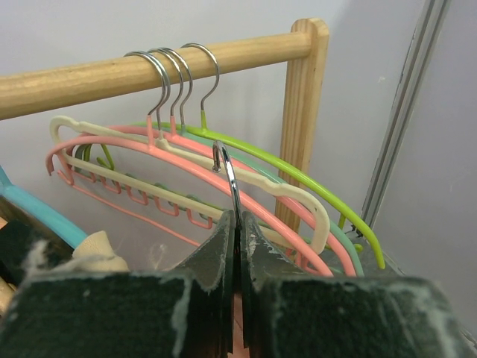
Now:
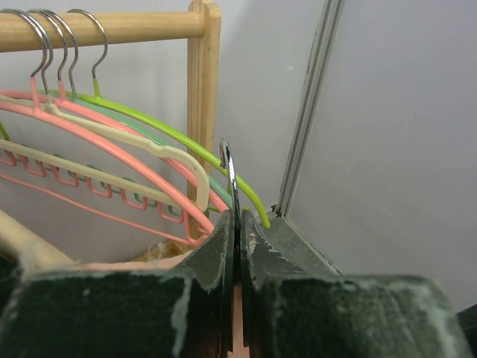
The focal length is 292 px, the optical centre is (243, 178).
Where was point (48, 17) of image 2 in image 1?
[167, 55]
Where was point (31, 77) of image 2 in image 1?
[148, 115]
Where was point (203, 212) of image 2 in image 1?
[318, 254]
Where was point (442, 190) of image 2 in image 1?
out of view
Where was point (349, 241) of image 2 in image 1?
[451, 271]
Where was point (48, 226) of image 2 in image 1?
[140, 245]
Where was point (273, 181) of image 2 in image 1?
[355, 199]
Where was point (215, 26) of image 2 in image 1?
[322, 45]
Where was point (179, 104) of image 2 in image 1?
[265, 124]
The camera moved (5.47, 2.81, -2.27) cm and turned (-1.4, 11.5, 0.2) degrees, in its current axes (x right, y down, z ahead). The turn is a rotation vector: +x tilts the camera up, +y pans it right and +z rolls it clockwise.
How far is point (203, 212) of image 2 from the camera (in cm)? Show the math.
In image 1: (318, 254)
Lens distortion: small
Corrected for the turn = (318, 254) rotated by (1.4, -11.5, -0.2) degrees = (258, 244)
Disparity in x = 258 - 203 = 55 px
Pixels from centre = 258 - 243 = 15 px
Depth = (focal length · move right - pixels from centre · move ahead) / disparity = (292 · 5.47 - 15 · (-2.27)) / 55 = (1597.24 - (-34.05)) / 55 = 1631.29 / 55 = 29.7 cm
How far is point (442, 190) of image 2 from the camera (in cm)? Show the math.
In image 1: out of view, so can't triangulate
Depth by eye ≈ 53.0 cm
